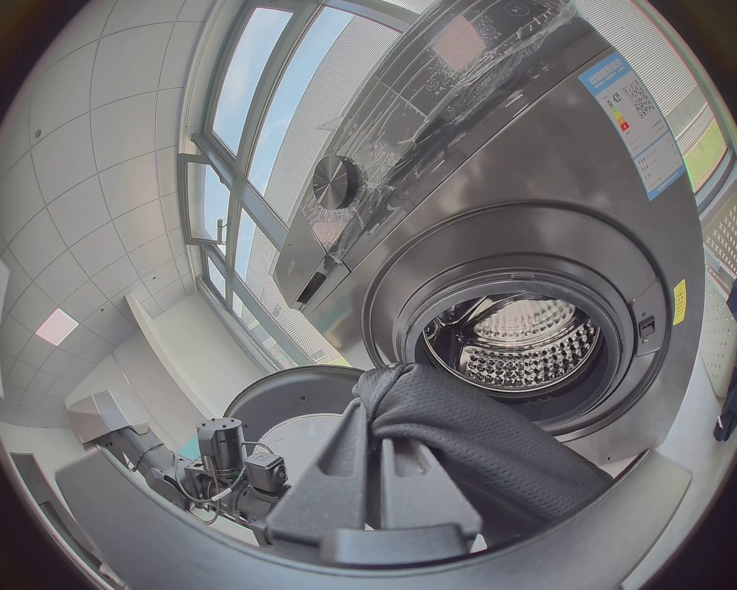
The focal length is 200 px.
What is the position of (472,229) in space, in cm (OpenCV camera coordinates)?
(9.5, -6.0, 16.6)

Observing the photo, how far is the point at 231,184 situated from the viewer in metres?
1.315

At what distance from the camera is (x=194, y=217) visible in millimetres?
1966

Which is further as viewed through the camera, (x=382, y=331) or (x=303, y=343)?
(x=303, y=343)

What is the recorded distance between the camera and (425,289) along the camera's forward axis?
0.235m

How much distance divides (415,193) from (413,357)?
0.237 m

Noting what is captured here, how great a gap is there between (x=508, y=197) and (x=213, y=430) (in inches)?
11.21

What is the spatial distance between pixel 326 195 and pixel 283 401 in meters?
0.326

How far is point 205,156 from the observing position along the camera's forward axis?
1.287 meters

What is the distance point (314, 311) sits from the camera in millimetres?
378

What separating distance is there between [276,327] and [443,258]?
265.2 cm

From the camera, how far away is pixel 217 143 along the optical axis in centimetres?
125.2

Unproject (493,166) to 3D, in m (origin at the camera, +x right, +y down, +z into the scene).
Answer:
(0.097, -0.100, 0.123)

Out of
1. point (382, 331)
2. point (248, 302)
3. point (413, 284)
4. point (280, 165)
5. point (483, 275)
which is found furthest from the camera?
point (248, 302)

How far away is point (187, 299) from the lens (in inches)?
117.25

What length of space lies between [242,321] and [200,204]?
2.165 metres

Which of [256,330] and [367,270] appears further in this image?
[256,330]

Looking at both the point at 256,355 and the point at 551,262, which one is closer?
the point at 551,262

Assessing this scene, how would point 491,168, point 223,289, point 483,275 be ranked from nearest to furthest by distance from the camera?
point 491,168 < point 483,275 < point 223,289

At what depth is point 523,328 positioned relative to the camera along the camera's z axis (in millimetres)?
453

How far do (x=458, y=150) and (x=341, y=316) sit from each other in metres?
0.287

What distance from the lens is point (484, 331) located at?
1.759 ft

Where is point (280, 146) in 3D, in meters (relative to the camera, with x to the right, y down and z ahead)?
(-0.593, -0.990, 1.077)
